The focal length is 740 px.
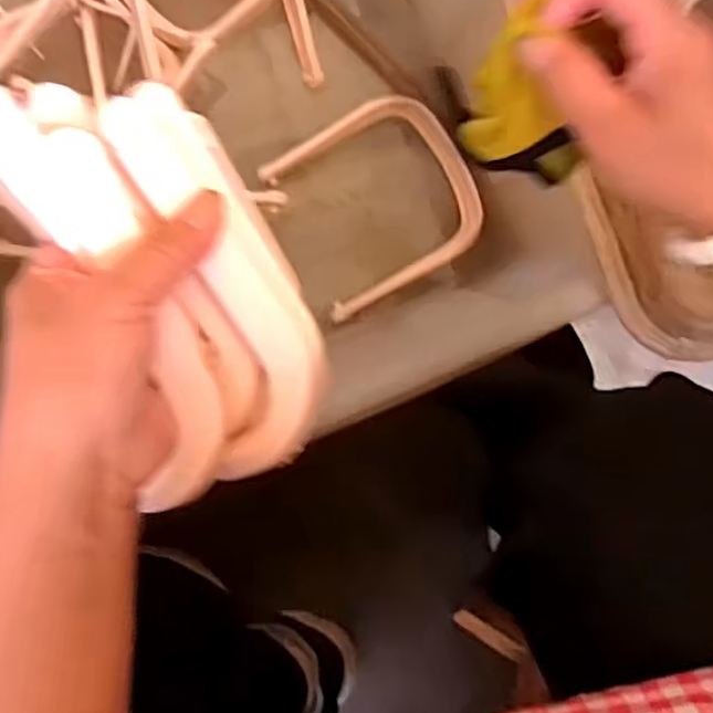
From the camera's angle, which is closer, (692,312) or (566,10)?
(566,10)

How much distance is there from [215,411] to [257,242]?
0.257 ft

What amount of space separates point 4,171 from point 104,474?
123mm

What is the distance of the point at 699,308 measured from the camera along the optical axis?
1.674 ft

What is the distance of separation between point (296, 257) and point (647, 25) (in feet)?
1.68

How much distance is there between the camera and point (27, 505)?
10.27 inches

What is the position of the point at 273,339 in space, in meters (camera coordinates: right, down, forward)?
(-0.037, -0.009, 0.332)

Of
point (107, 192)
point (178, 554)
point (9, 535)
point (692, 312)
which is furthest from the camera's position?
point (178, 554)

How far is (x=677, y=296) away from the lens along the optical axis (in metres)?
0.51

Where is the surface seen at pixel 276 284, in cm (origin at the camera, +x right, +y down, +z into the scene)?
(-3.5, -3.3, 32.5)

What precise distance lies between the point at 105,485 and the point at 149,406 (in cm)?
3.4

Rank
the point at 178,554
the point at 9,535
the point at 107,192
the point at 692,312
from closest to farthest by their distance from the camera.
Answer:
the point at 9,535
the point at 107,192
the point at 692,312
the point at 178,554

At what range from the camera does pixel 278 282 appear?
32.5 cm

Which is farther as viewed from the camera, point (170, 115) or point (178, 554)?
point (178, 554)

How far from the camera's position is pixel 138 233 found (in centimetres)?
29.6

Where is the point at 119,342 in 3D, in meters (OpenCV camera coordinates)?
(-0.086, -0.007, 0.269)

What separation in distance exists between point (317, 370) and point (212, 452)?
5.9cm

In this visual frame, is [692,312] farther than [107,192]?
Yes

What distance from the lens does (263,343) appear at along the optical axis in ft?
1.09

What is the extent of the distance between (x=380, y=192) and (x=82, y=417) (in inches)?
21.03

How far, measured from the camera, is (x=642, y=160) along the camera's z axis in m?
0.29

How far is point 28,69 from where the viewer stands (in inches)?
27.29

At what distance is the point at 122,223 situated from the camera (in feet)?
0.97
